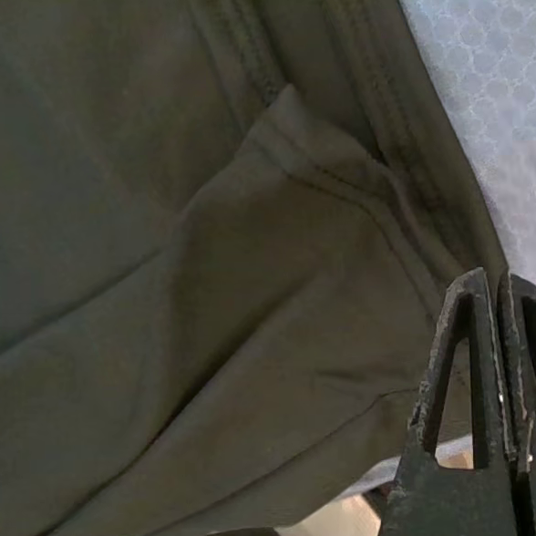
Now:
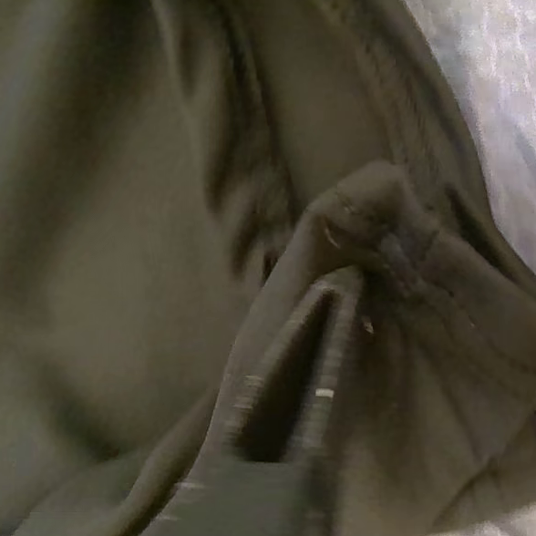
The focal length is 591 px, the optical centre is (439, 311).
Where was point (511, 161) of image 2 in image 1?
out of view
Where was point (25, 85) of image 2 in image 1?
out of view
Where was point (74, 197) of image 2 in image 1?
out of view
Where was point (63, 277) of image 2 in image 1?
out of view
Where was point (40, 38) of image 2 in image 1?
out of view
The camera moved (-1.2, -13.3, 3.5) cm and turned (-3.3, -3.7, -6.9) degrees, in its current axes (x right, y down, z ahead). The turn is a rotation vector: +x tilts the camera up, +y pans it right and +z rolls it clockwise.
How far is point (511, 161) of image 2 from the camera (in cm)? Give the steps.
Match in image 1: out of view, so can't triangulate
Depth by eye ≈ 13.2 cm
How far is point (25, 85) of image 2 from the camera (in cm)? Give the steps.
Match in image 1: out of view, so can't triangulate
Depth by eye ≈ 12.2 cm
